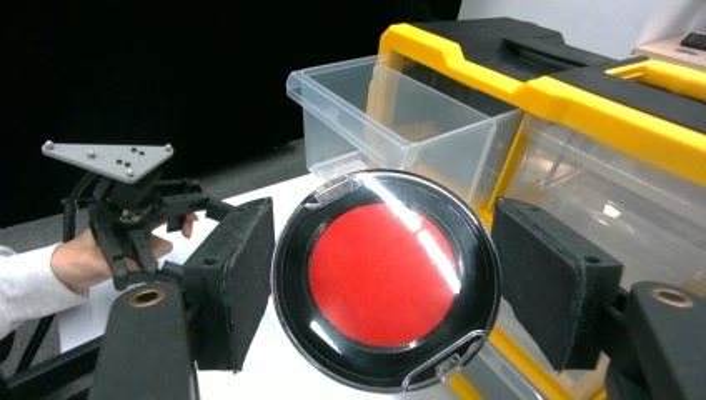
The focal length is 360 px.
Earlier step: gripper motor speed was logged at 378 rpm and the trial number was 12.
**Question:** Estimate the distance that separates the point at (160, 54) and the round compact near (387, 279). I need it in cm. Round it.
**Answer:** 140 cm

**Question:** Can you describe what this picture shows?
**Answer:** A gripper's two dark jaws are on either side of a round item with a clear lid, near a storage box with an open clear drawer, while a person's hand holds another device on the left.

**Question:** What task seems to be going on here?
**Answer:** Handling a small round case with a gripper

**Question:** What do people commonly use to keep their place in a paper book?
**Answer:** A bookmark

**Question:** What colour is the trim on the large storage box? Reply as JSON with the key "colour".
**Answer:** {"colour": "yellow"}

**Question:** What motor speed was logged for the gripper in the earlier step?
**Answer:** 378 rpm

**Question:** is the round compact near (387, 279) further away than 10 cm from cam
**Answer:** no

